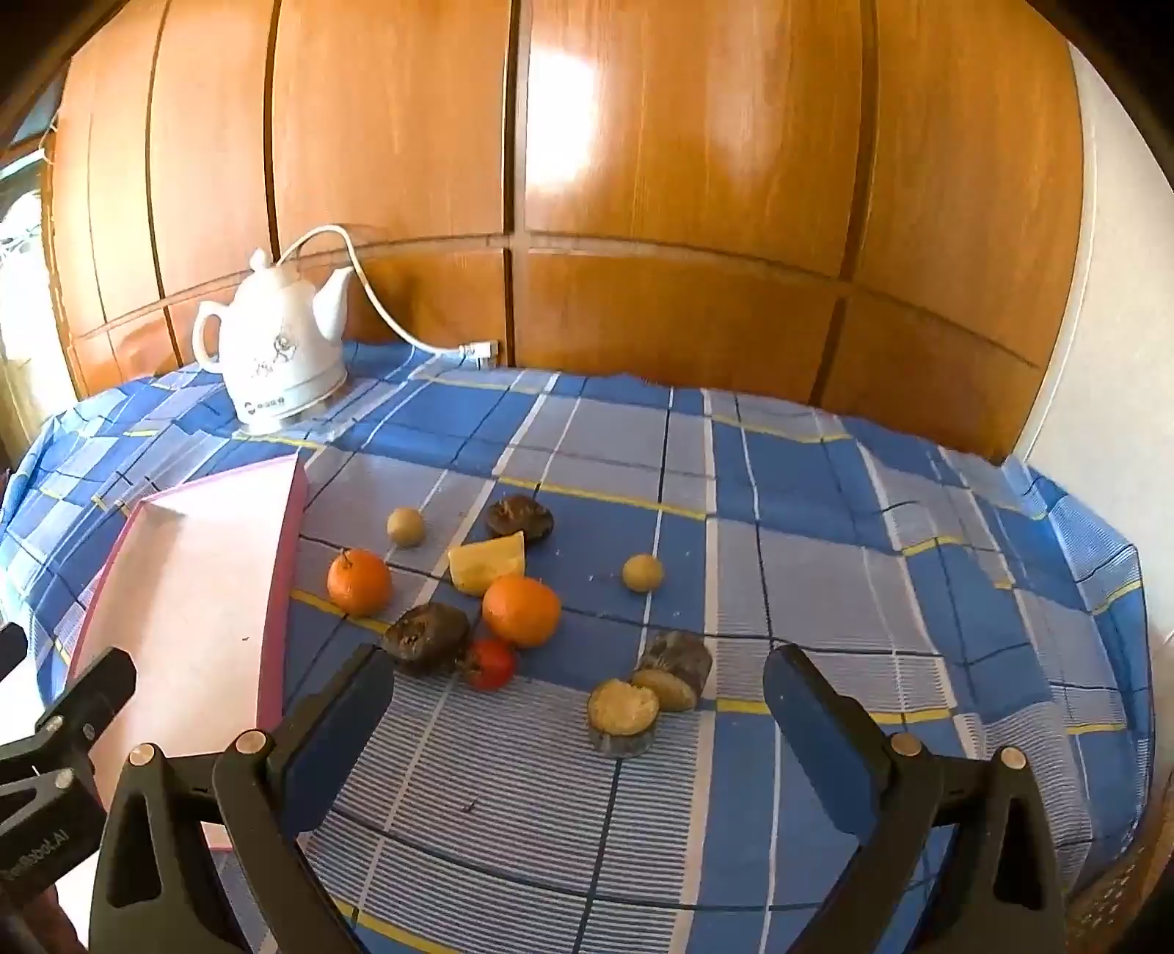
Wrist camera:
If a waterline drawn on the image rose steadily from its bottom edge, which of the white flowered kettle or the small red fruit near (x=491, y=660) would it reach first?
The small red fruit
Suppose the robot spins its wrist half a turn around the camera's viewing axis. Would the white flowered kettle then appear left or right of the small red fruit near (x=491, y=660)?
Right
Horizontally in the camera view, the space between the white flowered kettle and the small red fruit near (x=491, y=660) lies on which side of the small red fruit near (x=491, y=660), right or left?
Left
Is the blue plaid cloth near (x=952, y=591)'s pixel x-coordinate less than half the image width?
No
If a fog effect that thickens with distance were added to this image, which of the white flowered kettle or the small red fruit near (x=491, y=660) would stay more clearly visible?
The small red fruit
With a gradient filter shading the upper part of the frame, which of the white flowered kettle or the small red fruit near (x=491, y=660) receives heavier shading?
The white flowered kettle
